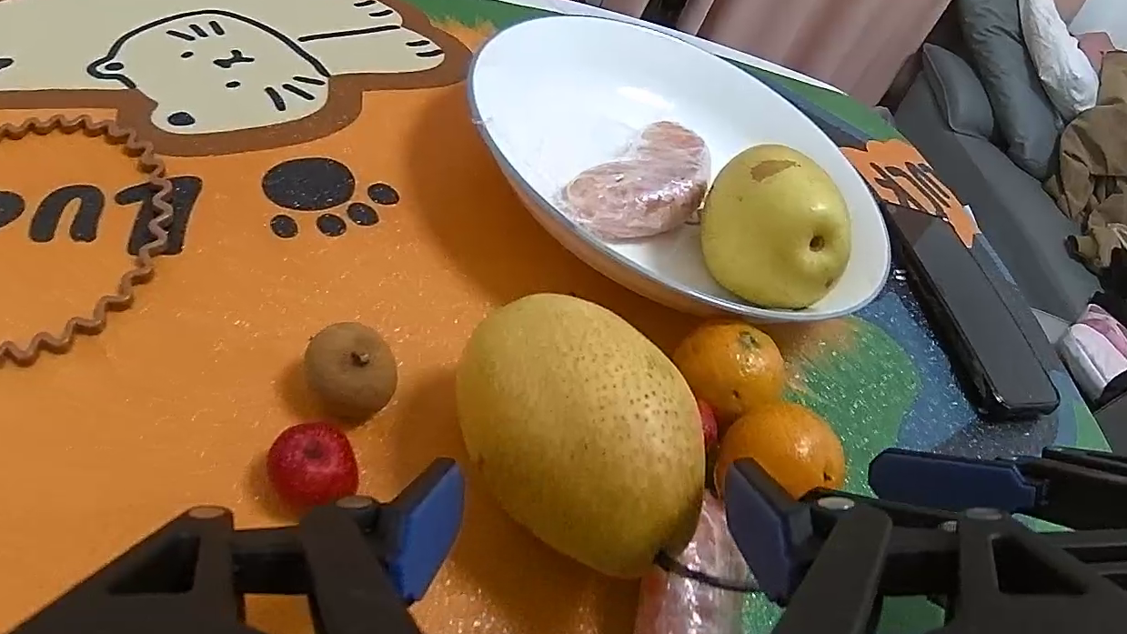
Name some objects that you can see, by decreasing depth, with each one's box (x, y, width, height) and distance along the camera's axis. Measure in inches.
- black smartphone: [882, 204, 178, 215]; 13.7 in
- white bowl: [468, 16, 422, 306]; 12.4 in
- sausage: [559, 122, 150, 119]; 11.0 in
- green apple: [701, 145, 150, 164]; 9.4 in
- orange fruit: [672, 322, 114, 106]; 8.6 in
- orange fruit: [714, 402, 133, 97]; 7.7 in
- brown round fruit: [303, 323, 94, 98]; 6.9 in
- red berry: [267, 422, 91, 85]; 6.2 in

